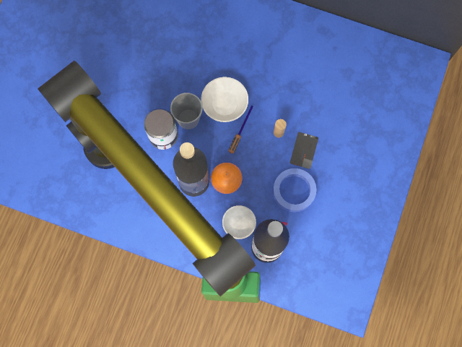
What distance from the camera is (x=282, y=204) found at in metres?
1.658

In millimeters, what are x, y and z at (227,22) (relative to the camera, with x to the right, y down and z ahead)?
(-10, -396, 1793)

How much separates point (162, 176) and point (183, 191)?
1.282ft

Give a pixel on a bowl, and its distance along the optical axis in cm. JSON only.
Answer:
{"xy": [239, 222], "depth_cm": 166.8}

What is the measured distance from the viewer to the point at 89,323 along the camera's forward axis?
2209 mm

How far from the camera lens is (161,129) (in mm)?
1610

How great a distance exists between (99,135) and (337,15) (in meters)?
0.823

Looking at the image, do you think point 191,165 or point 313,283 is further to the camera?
point 313,283

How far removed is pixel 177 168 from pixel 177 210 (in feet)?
0.824

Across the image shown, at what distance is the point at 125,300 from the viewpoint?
222.7 centimetres

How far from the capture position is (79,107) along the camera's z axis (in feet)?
4.171

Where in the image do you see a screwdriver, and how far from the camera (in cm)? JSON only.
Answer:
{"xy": [238, 136], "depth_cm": 170.6}

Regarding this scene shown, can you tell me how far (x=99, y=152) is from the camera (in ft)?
5.353

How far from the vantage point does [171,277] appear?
2.244m

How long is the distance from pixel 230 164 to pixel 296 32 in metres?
0.412

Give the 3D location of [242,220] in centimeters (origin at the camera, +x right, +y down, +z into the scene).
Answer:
(2.9, 11.6, 166.8)

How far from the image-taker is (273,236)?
136.6 centimetres
